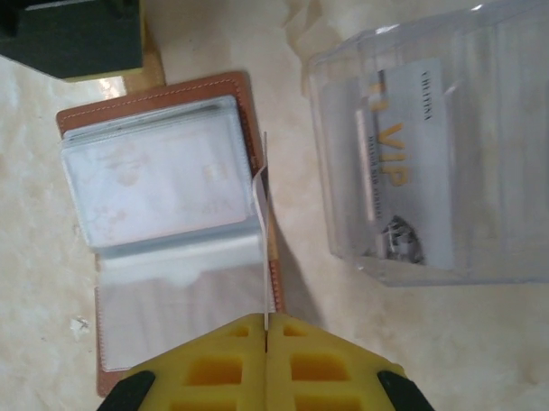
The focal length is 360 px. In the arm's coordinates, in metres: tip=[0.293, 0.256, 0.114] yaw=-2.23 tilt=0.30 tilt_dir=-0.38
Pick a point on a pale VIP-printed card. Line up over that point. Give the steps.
Pale VIP-printed card: at (410, 159)
Where the gripper would land: (282, 232)
Offset right in the image ~ 0.055 m
Offset up in the image ~ 0.042 m
Image right, in the arm's axes = (cos(yaw), sin(yaw)) = (cos(-2.23), sin(-2.23)) = (-0.612, -0.790)
Image up, in the arm's axes = (-sin(yaw), cos(yaw)) = (0.790, -0.612)
Move = offset right * image right + offset up * image up = 0.055 * (-0.612, -0.790) + 0.042 * (0.790, -0.612) = (0.000, -0.069) m
Goal = tip + move = (0.293, 0.256) + (0.000, -0.069) = (0.293, 0.187) m
Distance to move = sqrt(0.000**2 + (-0.069)**2) = 0.069 m
Lined up before moving (within 0.02 m)? 0.069 >= 0.02, so no
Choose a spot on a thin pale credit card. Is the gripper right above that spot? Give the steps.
Thin pale credit card: at (263, 204)
Where the gripper would land: (282, 232)
Offset right in the image ~ -0.011 m
Offset up in the image ~ 0.017 m
Image right, in the arm's axes = (cos(yaw), sin(yaw)) = (cos(-2.23), sin(-2.23)) = (-0.612, -0.790)
Image up, in the arm's axes = (-sin(yaw), cos(yaw)) = (0.790, -0.612)
Move = offset right * image right + offset up * image up = -0.011 * (-0.612, -0.790) + 0.017 * (0.790, -0.612) = (0.020, -0.002) m
Goal = tip + move = (0.293, 0.256) + (0.020, -0.002) = (0.313, 0.254) m
Distance to move = sqrt(0.020**2 + (-0.002)**2) = 0.02010 m
Lined up (within 0.02 m)? 0.02010 >= 0.02, so no
